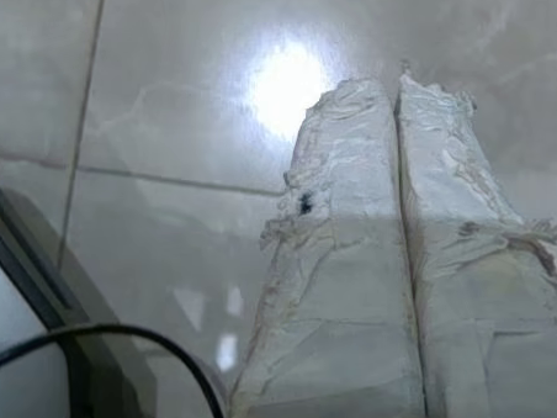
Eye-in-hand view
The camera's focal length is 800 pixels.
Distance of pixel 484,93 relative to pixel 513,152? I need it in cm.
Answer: 5.2 centimeters
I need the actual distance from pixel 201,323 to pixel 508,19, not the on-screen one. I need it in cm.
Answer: 34.0 centimeters
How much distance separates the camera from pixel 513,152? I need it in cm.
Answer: 61.1 centimeters
